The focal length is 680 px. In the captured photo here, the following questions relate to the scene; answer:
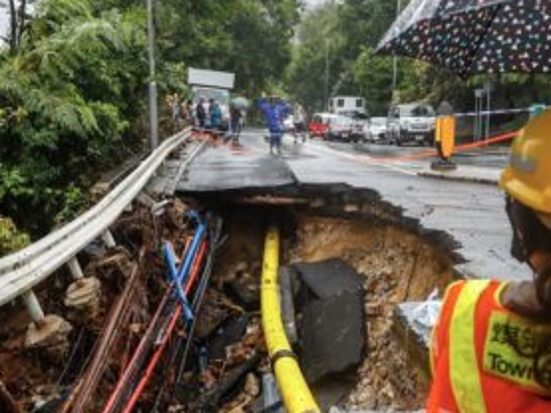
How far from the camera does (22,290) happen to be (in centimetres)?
566

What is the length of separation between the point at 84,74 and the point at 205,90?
16400 mm

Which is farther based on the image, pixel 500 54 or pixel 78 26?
pixel 78 26

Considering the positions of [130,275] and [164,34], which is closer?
[130,275]

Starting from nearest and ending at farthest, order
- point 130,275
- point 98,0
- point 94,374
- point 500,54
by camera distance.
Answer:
point 500,54, point 94,374, point 130,275, point 98,0

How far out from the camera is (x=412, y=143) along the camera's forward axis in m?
29.0

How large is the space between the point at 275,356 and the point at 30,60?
24.8 feet

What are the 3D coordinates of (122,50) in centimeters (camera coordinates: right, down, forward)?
(-312, -314, 1379)

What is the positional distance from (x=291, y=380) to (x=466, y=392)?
15.1 feet

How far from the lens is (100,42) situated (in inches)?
501

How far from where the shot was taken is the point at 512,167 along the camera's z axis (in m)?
1.57

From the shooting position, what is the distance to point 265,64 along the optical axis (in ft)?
152

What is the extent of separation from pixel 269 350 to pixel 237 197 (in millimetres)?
3829

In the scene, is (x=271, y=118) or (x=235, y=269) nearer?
(x=235, y=269)

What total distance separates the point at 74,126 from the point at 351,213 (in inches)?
175

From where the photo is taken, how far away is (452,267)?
6.86m

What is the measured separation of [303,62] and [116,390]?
67215 mm

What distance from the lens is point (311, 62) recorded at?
70000mm

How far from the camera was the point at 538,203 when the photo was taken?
1438mm

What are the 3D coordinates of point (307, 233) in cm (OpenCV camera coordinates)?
(47, 43, 1050)

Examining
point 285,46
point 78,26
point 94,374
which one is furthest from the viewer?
point 285,46

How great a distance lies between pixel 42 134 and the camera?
10.3 m

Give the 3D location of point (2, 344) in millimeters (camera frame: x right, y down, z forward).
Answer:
(-2472, 1254, 6019)
